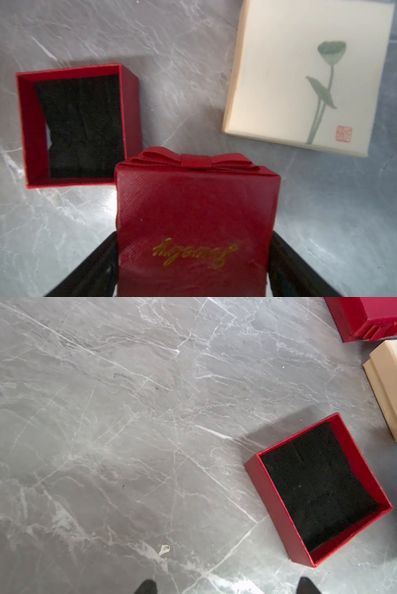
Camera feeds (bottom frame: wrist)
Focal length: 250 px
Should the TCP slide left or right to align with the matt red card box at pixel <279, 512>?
The answer is right.
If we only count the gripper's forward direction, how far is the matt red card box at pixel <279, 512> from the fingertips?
I'd say 8.2 centimeters.
